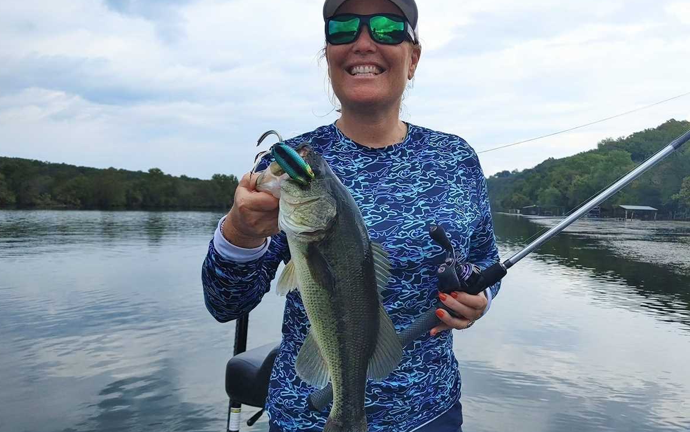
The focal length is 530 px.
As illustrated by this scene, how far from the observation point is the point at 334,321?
2.10m

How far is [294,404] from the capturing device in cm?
232

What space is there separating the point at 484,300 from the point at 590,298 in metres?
21.0

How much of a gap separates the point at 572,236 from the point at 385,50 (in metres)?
56.8

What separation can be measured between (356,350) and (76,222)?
7417 cm

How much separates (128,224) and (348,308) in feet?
233

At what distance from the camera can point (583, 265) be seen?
31.6 metres

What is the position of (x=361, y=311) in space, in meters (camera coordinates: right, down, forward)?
(0.06, 0.38, 2.10)

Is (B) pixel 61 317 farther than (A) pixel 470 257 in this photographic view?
Yes

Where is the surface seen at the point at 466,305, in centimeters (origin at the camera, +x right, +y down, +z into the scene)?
(54, 39, 233)

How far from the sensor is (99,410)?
10168 mm

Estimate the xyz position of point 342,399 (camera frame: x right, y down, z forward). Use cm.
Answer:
(-1, 73, 211)

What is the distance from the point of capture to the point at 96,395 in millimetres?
10815

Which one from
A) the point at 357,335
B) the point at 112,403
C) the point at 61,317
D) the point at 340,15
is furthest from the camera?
the point at 61,317

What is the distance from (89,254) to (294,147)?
120 ft

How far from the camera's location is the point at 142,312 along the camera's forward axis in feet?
59.8

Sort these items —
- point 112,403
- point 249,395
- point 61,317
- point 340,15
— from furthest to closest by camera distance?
1. point 61,317
2. point 112,403
3. point 249,395
4. point 340,15

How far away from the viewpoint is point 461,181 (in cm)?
264

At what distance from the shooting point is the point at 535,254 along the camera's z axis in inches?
1522

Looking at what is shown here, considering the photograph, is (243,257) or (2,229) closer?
(243,257)

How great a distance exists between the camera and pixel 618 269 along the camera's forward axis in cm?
2934

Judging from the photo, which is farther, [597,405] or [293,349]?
[597,405]

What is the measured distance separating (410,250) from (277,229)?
651 millimetres
